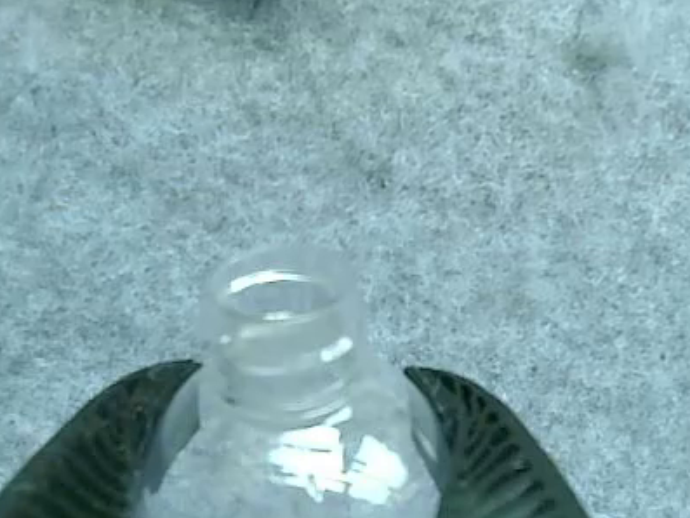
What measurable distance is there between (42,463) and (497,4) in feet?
0.502

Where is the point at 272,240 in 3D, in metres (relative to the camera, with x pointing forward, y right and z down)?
(0.184, -0.017, -0.004)

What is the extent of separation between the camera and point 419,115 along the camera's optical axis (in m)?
0.191

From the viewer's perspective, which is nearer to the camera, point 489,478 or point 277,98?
point 489,478

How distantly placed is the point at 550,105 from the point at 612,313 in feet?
0.185

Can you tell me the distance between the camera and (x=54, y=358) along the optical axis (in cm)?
17.3

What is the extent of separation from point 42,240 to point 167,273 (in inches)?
1.10

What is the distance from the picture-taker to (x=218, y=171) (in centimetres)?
18.0

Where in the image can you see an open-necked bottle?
(278, 320)

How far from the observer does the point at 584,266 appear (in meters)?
0.203

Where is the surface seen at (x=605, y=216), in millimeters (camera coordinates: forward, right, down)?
(204, 67, -11)

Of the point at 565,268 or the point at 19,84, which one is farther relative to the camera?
the point at 565,268

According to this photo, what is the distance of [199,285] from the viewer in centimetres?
18.0

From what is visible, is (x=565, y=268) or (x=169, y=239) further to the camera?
(x=565, y=268)

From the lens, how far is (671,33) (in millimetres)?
207

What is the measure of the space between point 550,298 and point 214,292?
0.281ft

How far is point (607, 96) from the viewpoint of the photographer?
203mm

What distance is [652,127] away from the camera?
8.14 inches
